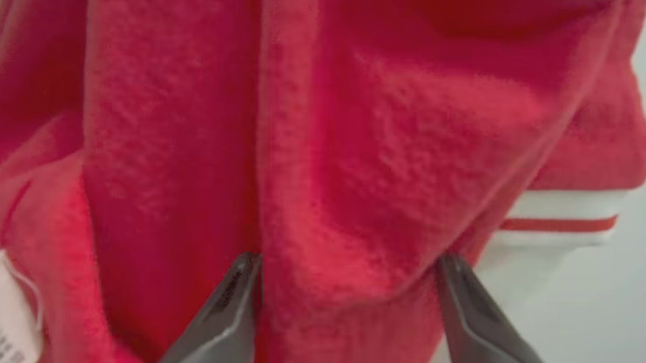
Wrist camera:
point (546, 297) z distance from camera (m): 0.533
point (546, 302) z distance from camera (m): 0.533
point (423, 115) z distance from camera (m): 0.098
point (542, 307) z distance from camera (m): 0.536
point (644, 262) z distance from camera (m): 0.480
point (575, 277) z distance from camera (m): 0.516
